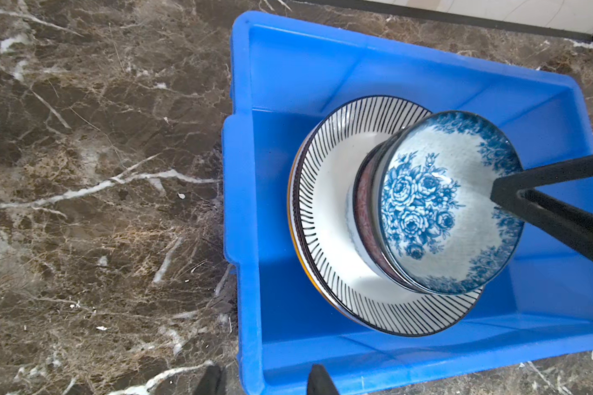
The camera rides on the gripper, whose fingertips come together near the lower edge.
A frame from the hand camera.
If I wanted my jaws lined up with the striped-rim plate at pixel [327, 215], how far would I slide sideways? (in centimeters) No need to be exact.
Just about 6 cm right.
Ignoring left-right and up-down, how far ahead of the fingers along the gripper's pointing direction is the blue plastic bin at pixel [236, 233]? (in centimeters) No need to be exact.
9 cm or so.
How far is the striped-rim plate at pixel [327, 215] beyond where the jaws currently end, along the gripper axis? (in centimeters) No need to be exact.
Close to 17 cm.
Please say if the blue plastic bin at pixel [236, 233] is on the left or right of the tool.
My answer: left.
